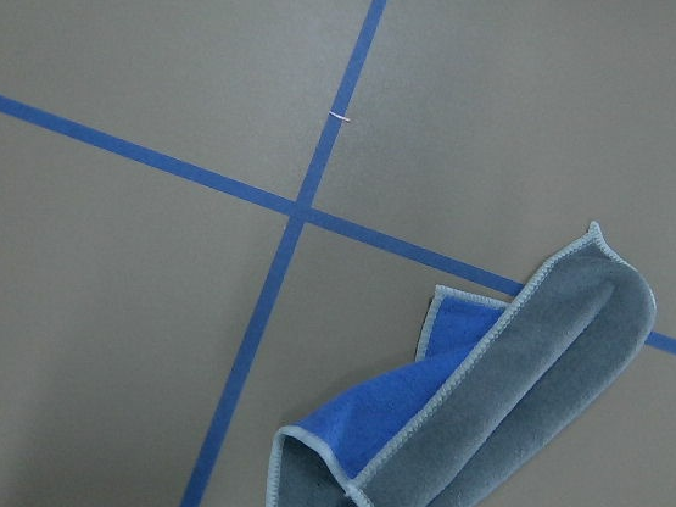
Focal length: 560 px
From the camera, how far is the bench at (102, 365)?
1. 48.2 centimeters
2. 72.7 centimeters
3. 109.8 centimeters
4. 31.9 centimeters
4
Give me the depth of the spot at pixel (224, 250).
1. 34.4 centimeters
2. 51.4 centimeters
1
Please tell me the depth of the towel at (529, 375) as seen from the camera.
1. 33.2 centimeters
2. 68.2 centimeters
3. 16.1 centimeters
1
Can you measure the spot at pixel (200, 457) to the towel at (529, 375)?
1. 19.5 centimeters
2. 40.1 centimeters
1
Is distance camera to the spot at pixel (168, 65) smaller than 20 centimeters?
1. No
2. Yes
1
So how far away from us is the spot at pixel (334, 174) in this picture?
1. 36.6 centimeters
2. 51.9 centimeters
1
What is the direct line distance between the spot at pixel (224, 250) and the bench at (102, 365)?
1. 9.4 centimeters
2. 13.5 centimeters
1
